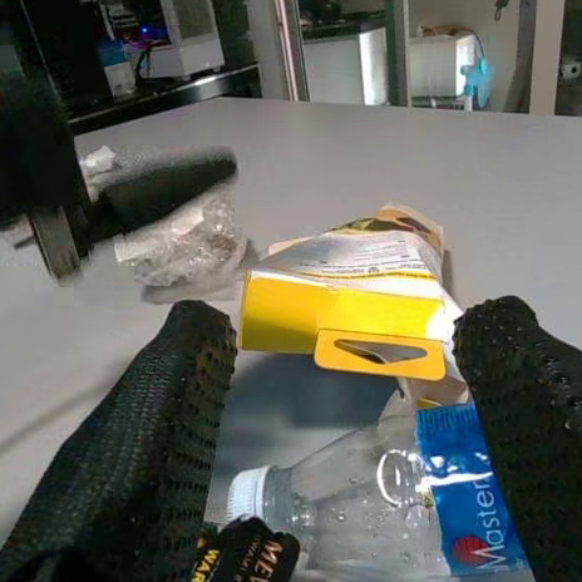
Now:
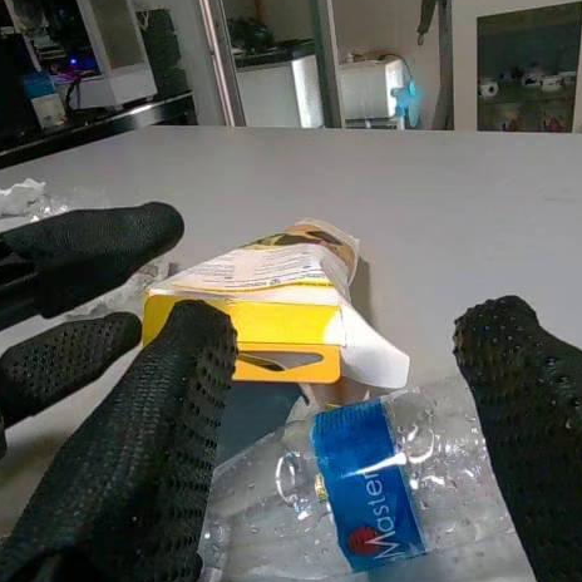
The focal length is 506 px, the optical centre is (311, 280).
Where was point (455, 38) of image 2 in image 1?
[538, 13]
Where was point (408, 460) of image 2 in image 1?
hidden
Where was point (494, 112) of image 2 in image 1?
[574, 94]
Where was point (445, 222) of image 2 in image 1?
[529, 213]
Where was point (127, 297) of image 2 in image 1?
[203, 271]
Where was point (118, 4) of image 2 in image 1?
out of view
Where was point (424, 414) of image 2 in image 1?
hidden
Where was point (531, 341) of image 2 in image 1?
on the gripper
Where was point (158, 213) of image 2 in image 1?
moved
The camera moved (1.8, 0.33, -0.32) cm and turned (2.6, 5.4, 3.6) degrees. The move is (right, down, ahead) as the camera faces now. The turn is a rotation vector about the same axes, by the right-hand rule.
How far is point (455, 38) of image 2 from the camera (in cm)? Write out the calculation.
Match in image 1: (538, 13)
Lens distortion: small
Corrected for the turn = (538, 13) rotated by (-2.6, -5.4, -3.6) degrees = (463, 39)
Shift in x = 463 − 455 = 8 px, too small to triangulate
Estimated depth ≈ 111.4 cm
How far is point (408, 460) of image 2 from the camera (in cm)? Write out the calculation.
Match in image 1: hidden, so can't triangulate
Estimated depth ≈ 15.0 cm
